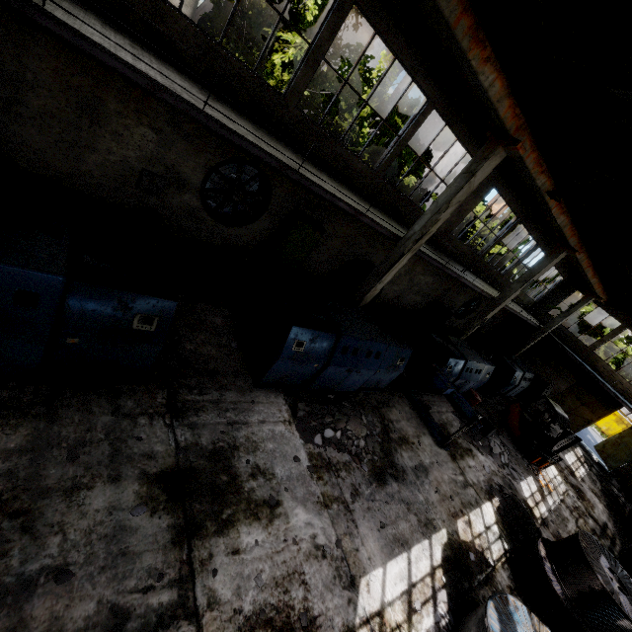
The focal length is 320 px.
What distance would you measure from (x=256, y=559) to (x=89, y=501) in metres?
2.55

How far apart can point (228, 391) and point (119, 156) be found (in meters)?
6.51

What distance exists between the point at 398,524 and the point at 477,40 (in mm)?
10312

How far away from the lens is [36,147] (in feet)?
23.7

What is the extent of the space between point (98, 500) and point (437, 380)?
9.17m

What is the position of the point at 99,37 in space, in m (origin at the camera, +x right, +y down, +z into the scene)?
(-3.43, -4.42, 5.00)

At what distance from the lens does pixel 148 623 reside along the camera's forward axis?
12.2 feet

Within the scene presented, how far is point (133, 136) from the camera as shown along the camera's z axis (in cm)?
777

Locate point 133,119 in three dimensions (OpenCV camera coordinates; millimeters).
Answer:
(-4347, -4677, 7539)

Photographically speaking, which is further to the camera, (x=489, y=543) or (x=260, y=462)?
(x=489, y=543)

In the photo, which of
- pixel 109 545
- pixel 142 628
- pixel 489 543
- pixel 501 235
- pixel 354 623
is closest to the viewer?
pixel 142 628

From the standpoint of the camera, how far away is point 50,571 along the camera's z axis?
3.55 meters

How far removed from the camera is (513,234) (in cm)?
3164

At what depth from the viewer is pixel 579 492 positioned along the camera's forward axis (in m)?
15.5

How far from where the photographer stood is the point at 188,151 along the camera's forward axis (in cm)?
845

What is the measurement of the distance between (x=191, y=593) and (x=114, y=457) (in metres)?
2.13

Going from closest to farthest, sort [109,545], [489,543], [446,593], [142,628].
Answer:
[142,628]
[109,545]
[446,593]
[489,543]

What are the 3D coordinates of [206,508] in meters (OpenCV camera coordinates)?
(-1.71, 3.02, 4.96)

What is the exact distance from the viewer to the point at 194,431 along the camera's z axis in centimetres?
574

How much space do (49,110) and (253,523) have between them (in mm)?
9366

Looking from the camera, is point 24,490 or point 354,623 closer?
point 24,490

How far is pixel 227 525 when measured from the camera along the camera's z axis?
497 cm

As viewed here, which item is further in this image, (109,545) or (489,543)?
(489,543)
